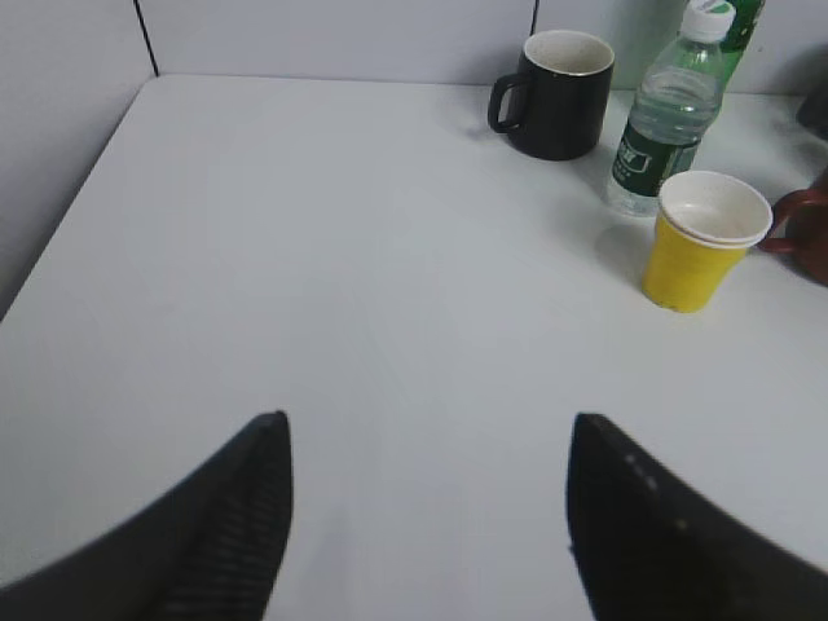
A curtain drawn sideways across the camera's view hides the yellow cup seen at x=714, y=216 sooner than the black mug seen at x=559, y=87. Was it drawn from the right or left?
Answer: right
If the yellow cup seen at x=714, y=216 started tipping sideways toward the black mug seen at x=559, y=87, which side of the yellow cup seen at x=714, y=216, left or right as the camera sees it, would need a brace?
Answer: left
